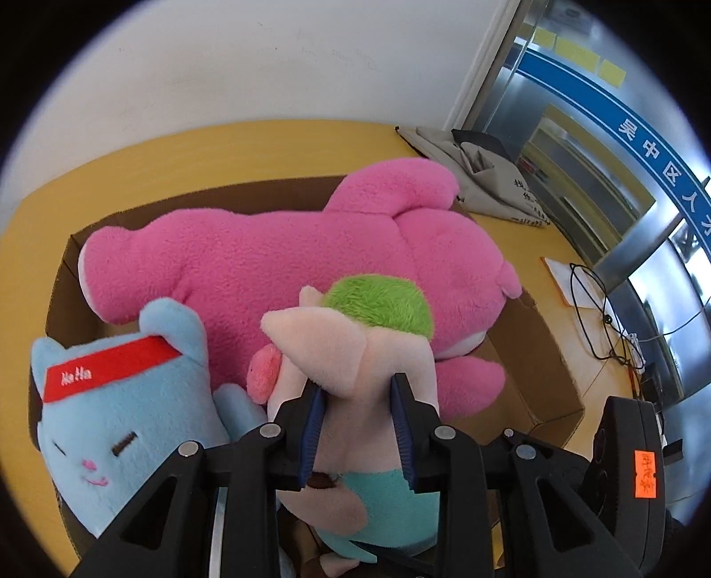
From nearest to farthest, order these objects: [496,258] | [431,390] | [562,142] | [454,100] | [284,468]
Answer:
[284,468]
[431,390]
[496,258]
[562,142]
[454,100]

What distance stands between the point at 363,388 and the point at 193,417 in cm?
8.0

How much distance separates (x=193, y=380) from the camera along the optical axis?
0.363 ft

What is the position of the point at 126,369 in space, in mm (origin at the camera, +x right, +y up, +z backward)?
(-97, -27, -82)

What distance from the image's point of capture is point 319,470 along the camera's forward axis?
105 millimetres

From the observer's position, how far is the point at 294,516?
0.524 ft

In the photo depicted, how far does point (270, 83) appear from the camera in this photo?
17.31 inches

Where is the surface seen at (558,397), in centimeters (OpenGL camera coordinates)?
(21.2, -9.6, -21.7)

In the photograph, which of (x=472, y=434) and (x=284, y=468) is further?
(x=472, y=434)

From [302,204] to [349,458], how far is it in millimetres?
234

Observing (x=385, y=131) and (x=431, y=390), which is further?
(x=385, y=131)

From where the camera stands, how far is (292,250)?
0.554ft

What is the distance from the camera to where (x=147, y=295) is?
14.6 cm

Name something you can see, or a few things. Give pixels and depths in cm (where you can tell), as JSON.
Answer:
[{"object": "big pink plush", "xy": [289, 254], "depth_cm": 16.7}, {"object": "cardboard box", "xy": [547, 356], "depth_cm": 22.8}, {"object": "blue cat plush", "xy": [120, 400]}, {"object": "yellow bench", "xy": [133, 160]}, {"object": "pig plush", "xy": [356, 356], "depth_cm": 10.6}]

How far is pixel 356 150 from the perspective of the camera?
0.503 meters

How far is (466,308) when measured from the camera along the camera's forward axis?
0.637 ft

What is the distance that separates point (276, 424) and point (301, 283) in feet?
0.332
